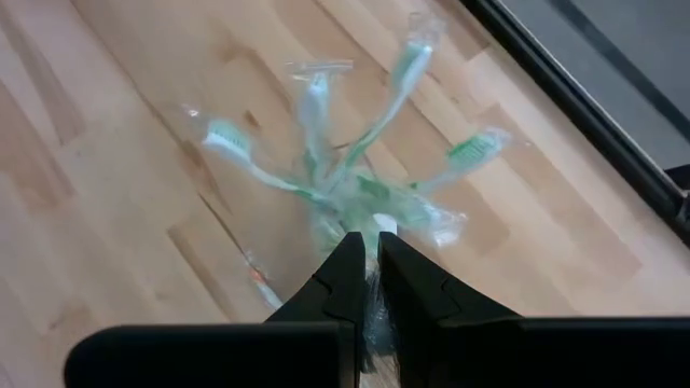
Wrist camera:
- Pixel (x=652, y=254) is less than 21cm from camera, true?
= No.
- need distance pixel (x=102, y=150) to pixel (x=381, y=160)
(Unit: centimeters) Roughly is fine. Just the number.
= 27
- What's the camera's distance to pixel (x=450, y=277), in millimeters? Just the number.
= 76
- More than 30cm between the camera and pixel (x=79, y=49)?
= Yes.
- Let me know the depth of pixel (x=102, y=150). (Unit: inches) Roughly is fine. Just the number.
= 13
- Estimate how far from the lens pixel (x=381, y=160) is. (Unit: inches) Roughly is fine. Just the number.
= 14
